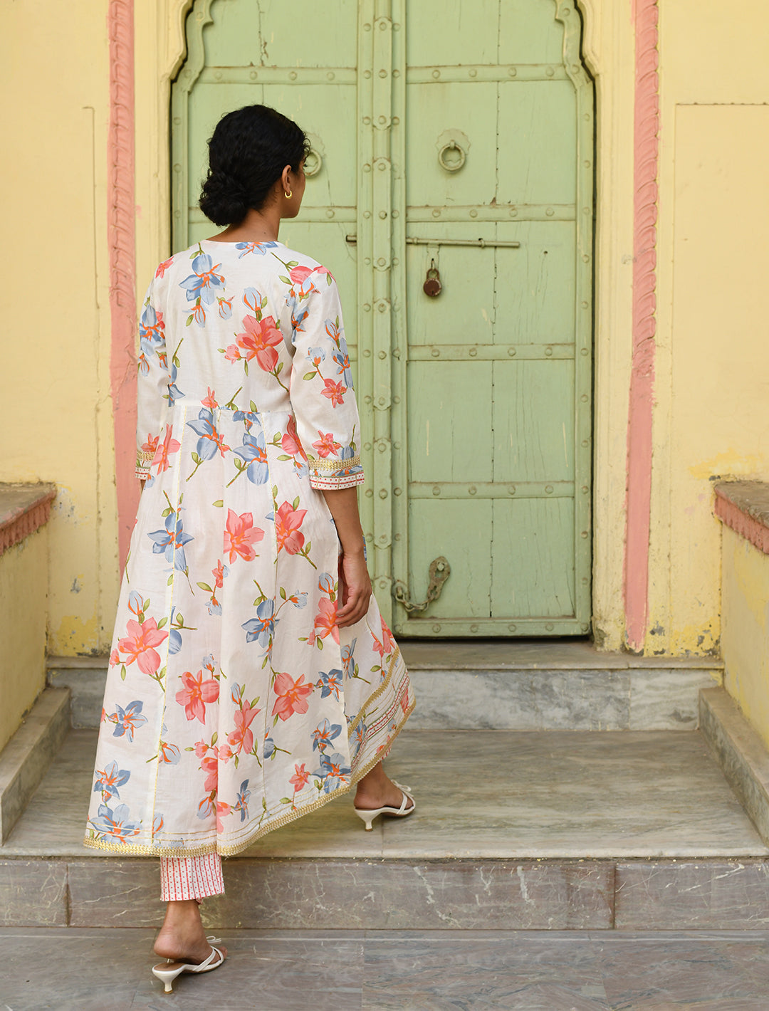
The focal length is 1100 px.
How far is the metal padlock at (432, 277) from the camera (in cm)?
346.5
